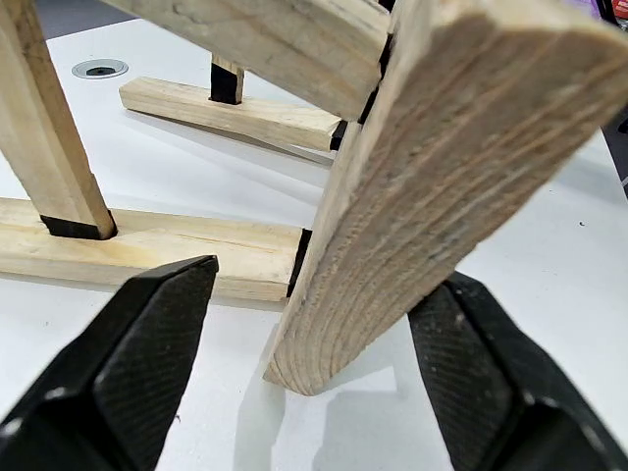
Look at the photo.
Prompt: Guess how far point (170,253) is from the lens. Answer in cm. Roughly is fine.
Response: 15 centimeters

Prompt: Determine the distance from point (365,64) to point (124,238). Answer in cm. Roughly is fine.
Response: 15 centimeters

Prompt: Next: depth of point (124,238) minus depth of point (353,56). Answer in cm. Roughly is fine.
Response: 9 centimeters

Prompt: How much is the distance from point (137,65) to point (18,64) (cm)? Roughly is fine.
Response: 33 centimeters

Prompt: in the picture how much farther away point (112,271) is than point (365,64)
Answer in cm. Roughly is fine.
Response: 8 centimeters

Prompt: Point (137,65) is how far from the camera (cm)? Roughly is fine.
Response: 36 centimeters

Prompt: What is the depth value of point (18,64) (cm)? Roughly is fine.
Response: 10 centimeters

